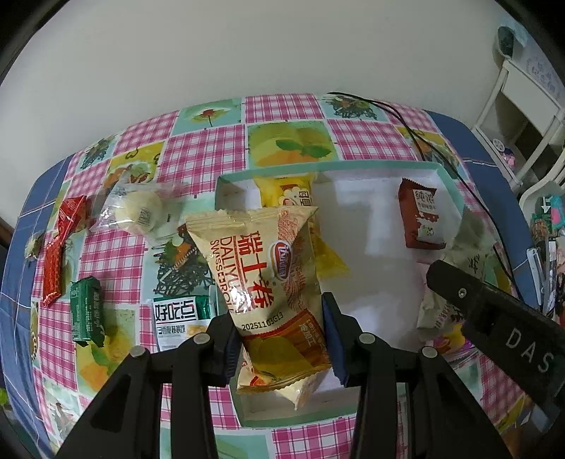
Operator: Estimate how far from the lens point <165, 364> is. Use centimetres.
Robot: 6.4 cm
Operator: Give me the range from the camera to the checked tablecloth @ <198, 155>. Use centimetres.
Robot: 25.7 cm
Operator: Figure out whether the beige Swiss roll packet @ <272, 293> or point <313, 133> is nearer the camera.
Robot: the beige Swiss roll packet @ <272, 293>
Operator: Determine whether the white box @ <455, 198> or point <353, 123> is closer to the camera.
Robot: the white box @ <455, 198>
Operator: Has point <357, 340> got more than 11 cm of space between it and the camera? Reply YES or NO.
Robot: NO
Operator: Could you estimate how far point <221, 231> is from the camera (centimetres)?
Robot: 9.5 cm
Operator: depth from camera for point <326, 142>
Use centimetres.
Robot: 26.4 cm
